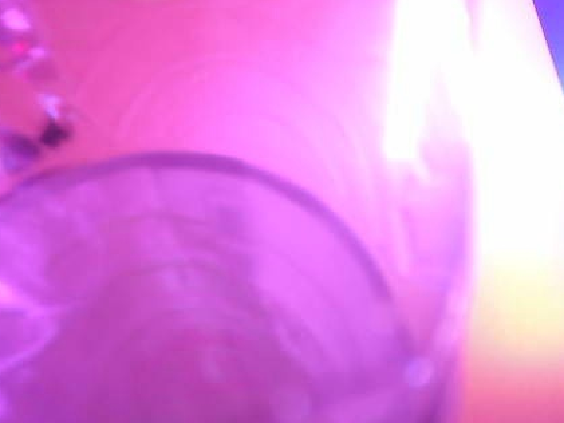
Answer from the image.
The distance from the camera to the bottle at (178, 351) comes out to 237 mm.
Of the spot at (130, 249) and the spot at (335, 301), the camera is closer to the spot at (130, 249).
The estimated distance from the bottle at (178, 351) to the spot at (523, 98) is 398 mm.
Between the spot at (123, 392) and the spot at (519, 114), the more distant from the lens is the spot at (519, 114).
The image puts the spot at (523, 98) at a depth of 515 mm.
